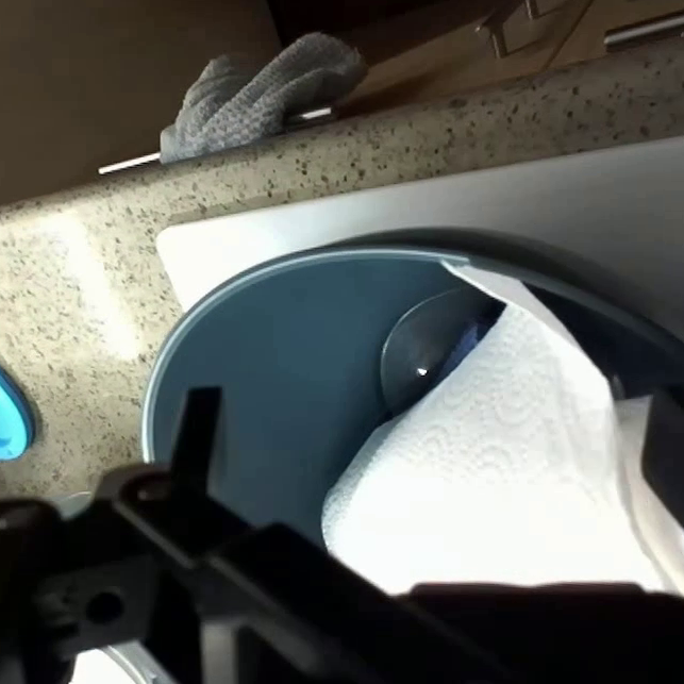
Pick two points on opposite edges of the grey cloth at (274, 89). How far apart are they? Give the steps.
Real size ≈ 13.9 cm
Opposite edges: (179, 114), (365, 66)
Size in pixels = √((365 - 179)² + (114 - 66)²) = 192 px
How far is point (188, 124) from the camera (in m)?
0.53
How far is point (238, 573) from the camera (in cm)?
9.0
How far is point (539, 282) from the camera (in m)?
0.26
